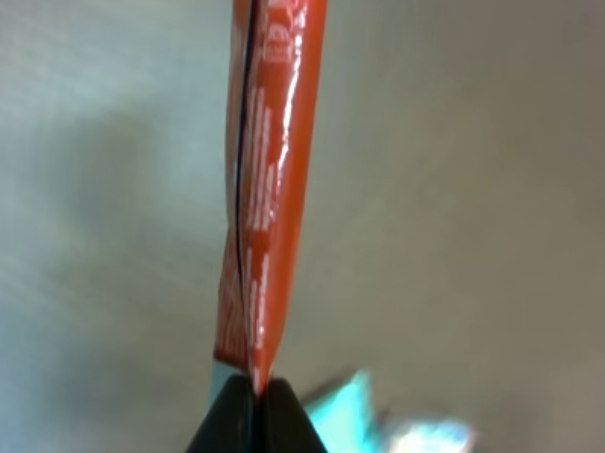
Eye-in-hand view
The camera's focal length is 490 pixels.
Is the spot at (314, 365) more in the foreground than the spot at (260, 284)? Answer yes or no.

No.

For this image, determine the depth of the spot at (529, 117). Reply in plain English.

Relative to the camera, the spot at (529, 117) sits at a depth of 327 mm.

Is the thin red packet at (269, 162) less than 50 mm from the camera? Answer yes or no.

No.

Estimate depth: the spot at (481, 434). Reply in plain English.

Seen from the camera, the spot at (481, 434) lies at a depth of 348 mm.

If you measured straight from the spot at (314, 365) to the thin red packet at (269, 162) with a ruler, what would you get? Reply in plain English.

distance from the spot at (314, 365) to the thin red packet at (269, 162) is roughly 231 mm

How far back from the lens is the spot at (304, 262)? Reply in plain English.

The distance between the lens and the spot at (304, 262) is 284 mm.

